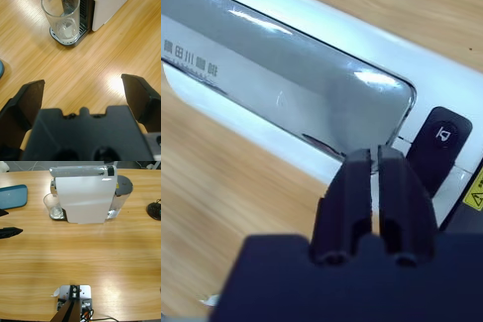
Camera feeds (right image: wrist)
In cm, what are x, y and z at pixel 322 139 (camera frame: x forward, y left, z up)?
(15.6, -0.1, 1.1)

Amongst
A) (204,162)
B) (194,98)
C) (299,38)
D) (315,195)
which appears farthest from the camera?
(204,162)

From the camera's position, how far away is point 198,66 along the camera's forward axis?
0.18m

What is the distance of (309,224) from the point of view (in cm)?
40.5

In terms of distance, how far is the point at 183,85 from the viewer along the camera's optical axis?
197 mm

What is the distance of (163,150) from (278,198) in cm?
20.5

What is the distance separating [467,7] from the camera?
0.32 m

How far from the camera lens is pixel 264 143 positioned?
18.6cm

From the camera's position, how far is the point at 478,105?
0.418 ft

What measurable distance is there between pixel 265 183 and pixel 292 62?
11.39 inches

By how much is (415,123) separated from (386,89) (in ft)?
0.07

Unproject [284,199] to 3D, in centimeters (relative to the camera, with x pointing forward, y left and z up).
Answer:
(41.8, 5.1, -5.3)

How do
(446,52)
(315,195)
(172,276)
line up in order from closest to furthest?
(446,52) → (315,195) → (172,276)

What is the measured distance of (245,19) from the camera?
0.552 ft

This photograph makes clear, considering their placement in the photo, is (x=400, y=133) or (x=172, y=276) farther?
(x=172, y=276)

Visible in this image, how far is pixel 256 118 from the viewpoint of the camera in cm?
17.5

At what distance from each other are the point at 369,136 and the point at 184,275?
0.46 m

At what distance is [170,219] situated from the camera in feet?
1.62

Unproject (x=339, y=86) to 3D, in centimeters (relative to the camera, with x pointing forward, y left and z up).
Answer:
(14.8, -0.9, 3.7)

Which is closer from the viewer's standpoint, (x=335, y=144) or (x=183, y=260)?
(x=335, y=144)

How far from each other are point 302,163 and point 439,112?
8.3 cm

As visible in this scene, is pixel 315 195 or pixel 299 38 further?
pixel 315 195
